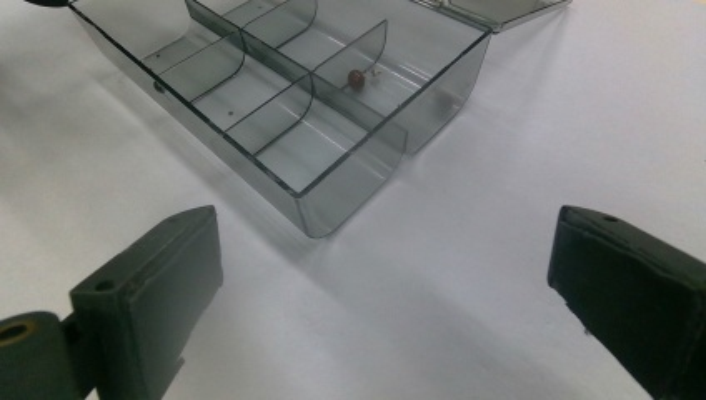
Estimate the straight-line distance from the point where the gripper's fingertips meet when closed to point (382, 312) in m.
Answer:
0.047

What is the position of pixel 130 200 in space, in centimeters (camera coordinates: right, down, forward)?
(-10.7, 0.1, 17.3)

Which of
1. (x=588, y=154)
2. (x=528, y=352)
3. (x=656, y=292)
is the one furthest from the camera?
(x=588, y=154)

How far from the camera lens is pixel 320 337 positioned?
0.137 meters

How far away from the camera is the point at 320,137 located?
0.183 meters

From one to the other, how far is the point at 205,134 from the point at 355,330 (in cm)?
10.4

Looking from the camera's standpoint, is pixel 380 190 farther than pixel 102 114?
No

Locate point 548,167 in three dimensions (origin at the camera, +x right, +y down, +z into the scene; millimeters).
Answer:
(95, -15, 175)

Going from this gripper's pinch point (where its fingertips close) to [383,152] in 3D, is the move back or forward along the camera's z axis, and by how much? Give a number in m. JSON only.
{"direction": "forward", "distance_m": 0.036}

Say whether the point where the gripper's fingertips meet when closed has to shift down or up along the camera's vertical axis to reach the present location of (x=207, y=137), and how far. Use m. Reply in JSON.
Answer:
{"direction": "up", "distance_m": 0.034}

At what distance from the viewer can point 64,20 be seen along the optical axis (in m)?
0.259

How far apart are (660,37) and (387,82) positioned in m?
0.176

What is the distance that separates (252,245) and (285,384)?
5.8 cm

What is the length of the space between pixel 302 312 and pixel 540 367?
0.089m

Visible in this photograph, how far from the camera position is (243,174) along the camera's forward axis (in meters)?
0.156

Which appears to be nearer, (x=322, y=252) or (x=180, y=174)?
(x=322, y=252)

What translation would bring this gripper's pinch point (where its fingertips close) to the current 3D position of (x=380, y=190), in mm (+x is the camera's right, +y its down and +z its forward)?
(4, -11, 58)

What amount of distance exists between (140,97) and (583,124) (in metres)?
0.248

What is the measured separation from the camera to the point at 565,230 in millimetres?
86

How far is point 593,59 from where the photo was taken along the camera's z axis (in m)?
0.215

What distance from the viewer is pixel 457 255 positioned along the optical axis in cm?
15.2

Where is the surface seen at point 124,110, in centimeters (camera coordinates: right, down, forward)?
(-13.1, -5.1, 20.7)

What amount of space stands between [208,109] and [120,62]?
0.166ft

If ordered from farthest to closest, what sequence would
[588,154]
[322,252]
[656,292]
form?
[588,154] > [322,252] > [656,292]

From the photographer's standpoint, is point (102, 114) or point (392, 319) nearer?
point (392, 319)

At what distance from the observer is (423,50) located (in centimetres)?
21.0

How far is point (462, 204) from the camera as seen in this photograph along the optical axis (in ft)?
0.543
